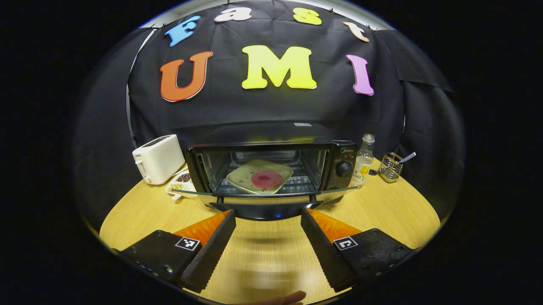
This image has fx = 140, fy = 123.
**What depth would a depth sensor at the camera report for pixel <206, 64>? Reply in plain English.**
Pixel <206, 64> sits about 44.4 cm away.

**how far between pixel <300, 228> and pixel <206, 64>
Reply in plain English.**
It's about 77.9 cm.

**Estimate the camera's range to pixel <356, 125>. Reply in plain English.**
Roughly 59.1 cm from the viewpoint.

